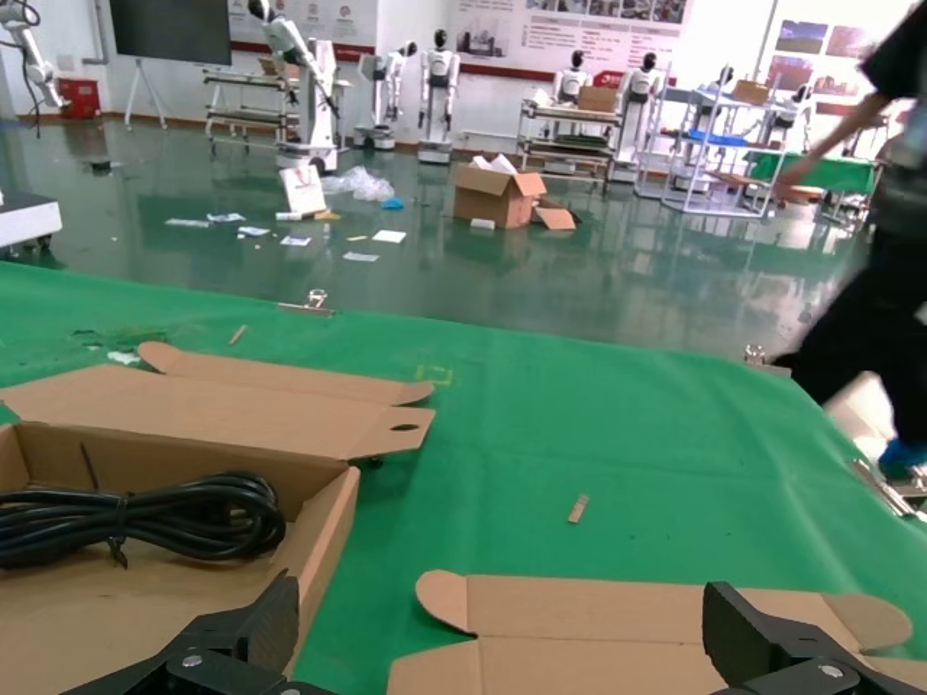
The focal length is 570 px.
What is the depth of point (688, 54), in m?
5.11
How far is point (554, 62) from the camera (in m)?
5.33
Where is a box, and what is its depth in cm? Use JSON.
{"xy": [497, 196], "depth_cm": 400.9}
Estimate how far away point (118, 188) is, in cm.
389.4
